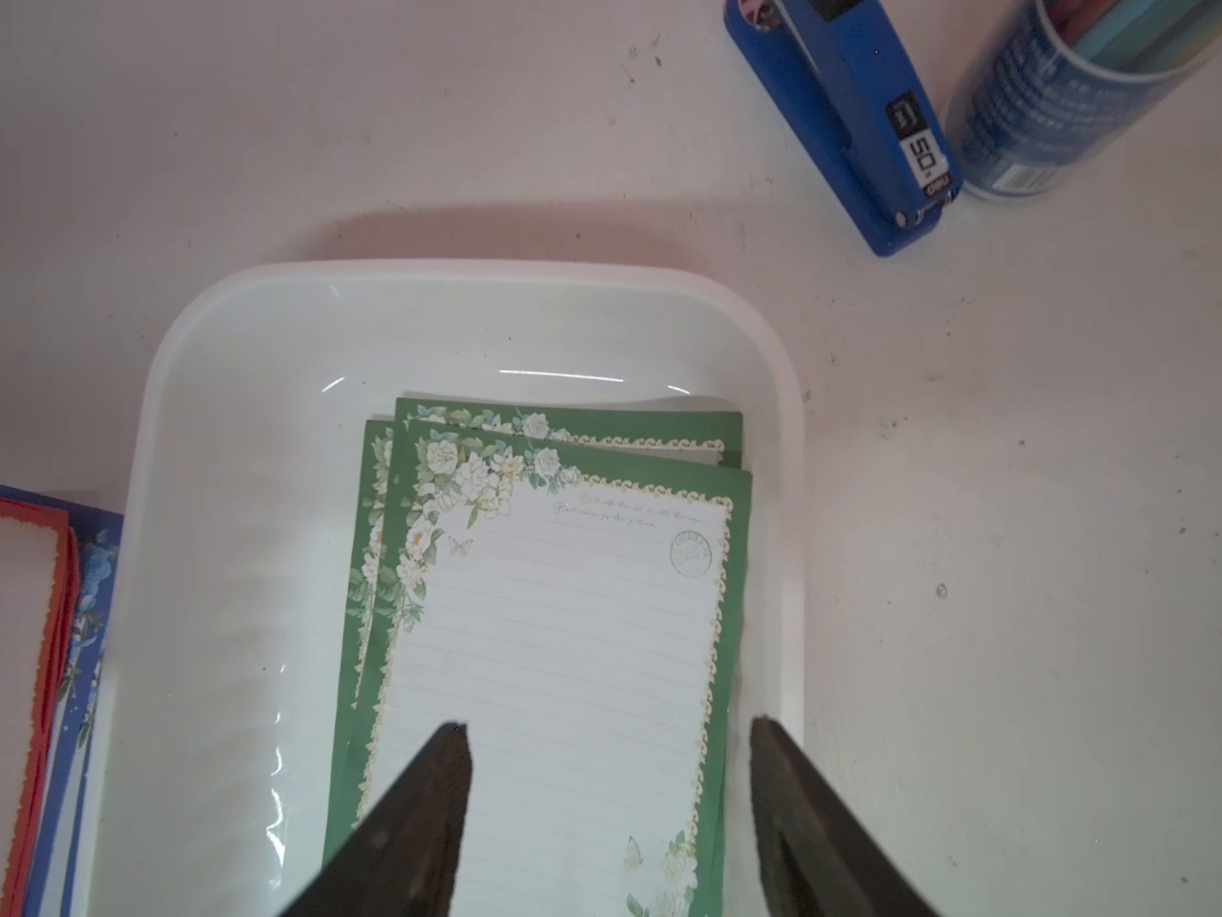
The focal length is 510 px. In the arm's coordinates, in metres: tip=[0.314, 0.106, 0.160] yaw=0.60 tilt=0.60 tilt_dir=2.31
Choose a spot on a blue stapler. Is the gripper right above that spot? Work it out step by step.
Blue stapler: at (824, 52)
Going straight down, the gripper lands at: (647, 617)
Error right in the picture ~ 0.080 m
Error up in the picture ~ 0.234 m
Picture right, in the arm's axes = (cos(yaw), sin(yaw)) = (cos(0.60), sin(0.60)) = (0.825, 0.565)
Picture up, in the arm's axes = (-sin(yaw), cos(yaw)) = (-0.565, 0.825)
Move = error right * picture right + error up * picture up = 0.080 * (0.825, 0.565) + 0.234 * (-0.565, 0.825) = (-0.066, 0.238) m
Target = tip + move = (0.314, 0.106) + (-0.066, 0.238) = (0.248, 0.344) m
Length of the move = sqrt((-0.066)**2 + 0.238**2) = 0.247 m
Lined up (within 0.02 m)? 0.247 >= 0.02, so no
